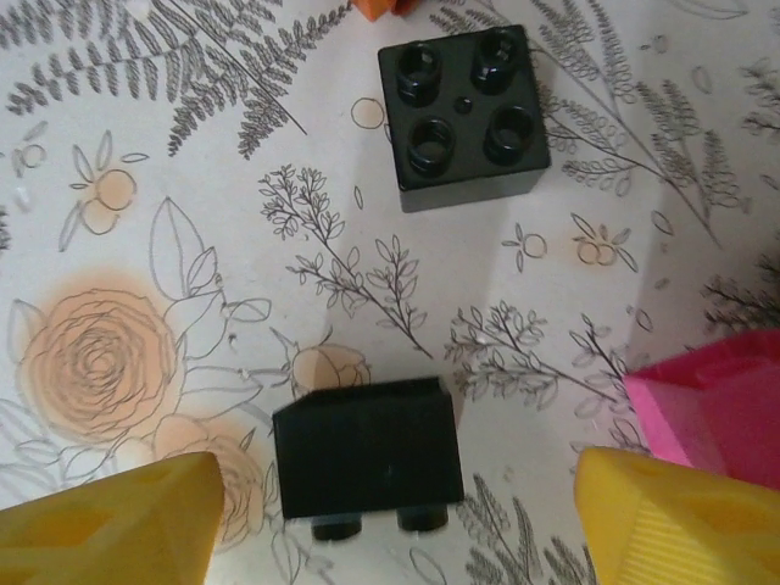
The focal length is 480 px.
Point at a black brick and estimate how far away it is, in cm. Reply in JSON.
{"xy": [368, 458], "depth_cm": 8.0}
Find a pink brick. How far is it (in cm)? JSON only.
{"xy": [713, 402], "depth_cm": 7.9}
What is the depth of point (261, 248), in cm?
11.7
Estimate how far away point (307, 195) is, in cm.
11.7
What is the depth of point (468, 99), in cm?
9.6
